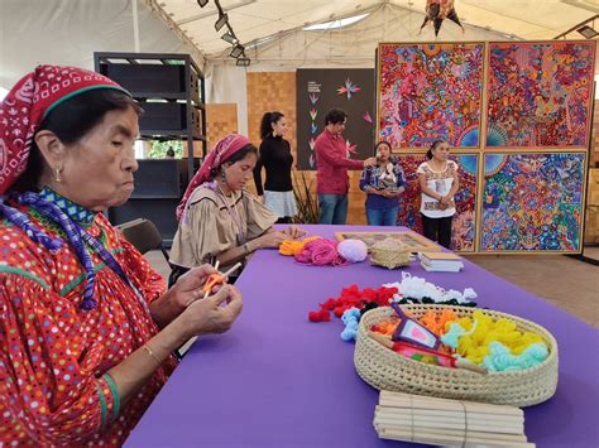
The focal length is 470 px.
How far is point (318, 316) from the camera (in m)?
1.186
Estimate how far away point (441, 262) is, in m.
1.715
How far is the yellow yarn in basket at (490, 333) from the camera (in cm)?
86.5
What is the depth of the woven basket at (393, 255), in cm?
175.6
